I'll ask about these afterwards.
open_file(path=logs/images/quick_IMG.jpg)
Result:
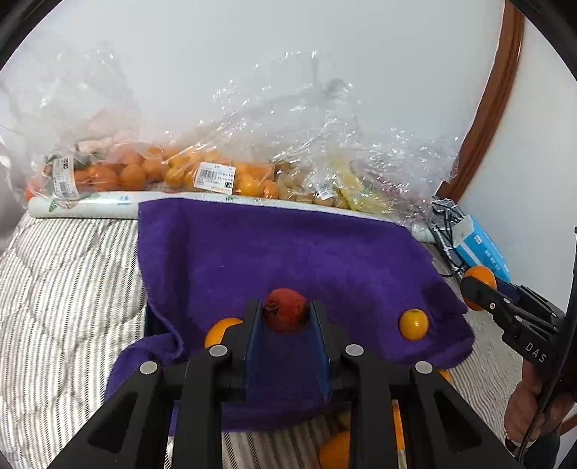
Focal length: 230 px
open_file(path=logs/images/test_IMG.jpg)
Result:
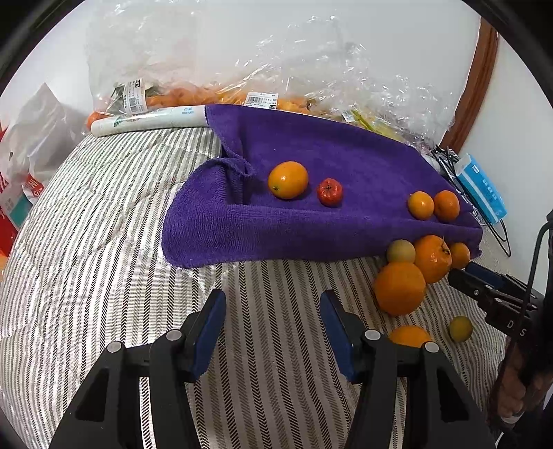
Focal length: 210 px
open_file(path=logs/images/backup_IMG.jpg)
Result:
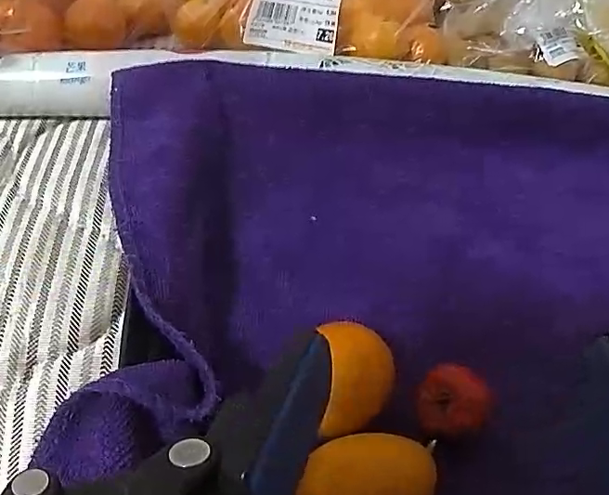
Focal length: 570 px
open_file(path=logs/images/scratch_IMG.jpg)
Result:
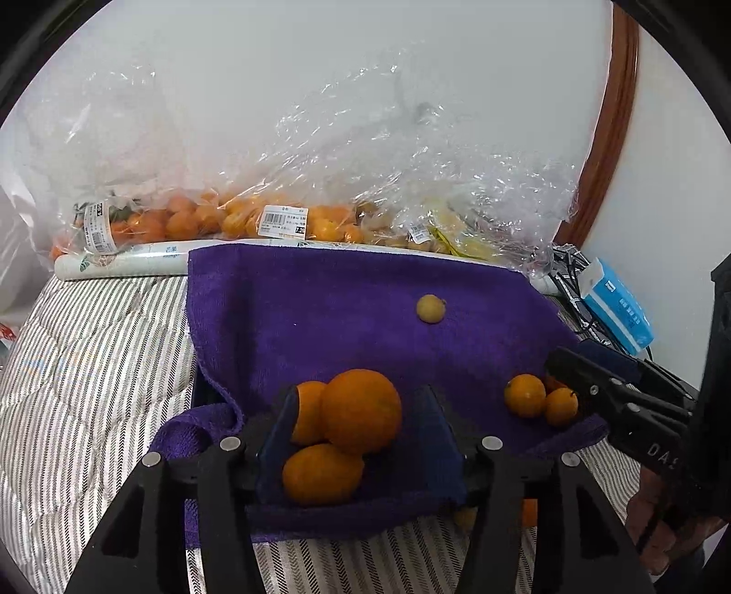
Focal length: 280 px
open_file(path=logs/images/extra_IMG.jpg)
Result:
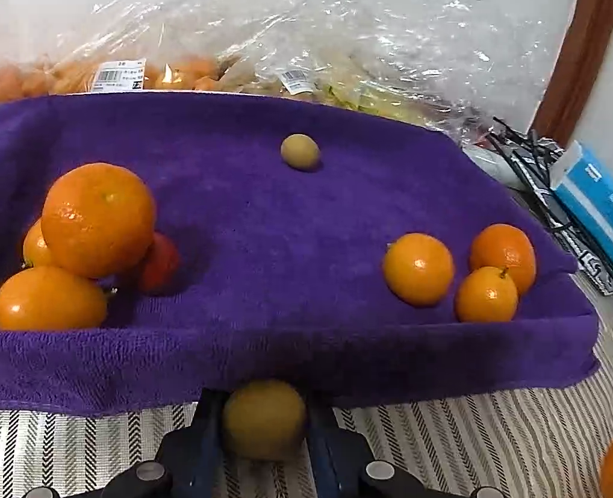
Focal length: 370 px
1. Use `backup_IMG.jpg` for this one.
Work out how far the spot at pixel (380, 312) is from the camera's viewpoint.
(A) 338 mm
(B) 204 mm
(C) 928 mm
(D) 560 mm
B
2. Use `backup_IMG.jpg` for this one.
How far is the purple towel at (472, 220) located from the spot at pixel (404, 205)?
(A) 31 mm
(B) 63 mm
A
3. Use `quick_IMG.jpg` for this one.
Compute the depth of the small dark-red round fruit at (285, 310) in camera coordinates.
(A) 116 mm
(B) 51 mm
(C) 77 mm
A
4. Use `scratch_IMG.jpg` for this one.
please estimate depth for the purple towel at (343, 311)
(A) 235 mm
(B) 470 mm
A
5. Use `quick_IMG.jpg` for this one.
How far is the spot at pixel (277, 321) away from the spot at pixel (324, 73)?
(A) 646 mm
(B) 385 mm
B
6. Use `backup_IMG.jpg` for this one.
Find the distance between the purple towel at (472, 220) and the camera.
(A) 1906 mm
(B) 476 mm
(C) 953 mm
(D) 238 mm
D
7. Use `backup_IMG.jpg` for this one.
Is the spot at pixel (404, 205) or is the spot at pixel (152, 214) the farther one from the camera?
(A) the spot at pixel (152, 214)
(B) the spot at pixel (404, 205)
B
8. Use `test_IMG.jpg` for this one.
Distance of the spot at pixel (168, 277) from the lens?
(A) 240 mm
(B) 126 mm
B
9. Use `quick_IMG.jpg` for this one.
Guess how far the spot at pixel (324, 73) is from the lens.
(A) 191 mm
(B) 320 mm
B
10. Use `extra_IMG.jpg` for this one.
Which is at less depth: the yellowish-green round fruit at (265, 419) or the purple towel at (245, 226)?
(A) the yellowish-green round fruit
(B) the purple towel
A
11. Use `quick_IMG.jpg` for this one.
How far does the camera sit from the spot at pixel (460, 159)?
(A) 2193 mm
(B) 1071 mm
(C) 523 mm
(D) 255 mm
C
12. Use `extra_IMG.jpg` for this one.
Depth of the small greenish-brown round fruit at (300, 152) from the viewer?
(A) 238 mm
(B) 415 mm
A
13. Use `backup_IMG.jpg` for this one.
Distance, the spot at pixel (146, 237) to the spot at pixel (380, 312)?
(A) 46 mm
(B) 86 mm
B
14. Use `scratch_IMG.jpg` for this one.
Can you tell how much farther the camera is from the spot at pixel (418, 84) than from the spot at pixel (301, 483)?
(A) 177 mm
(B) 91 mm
A
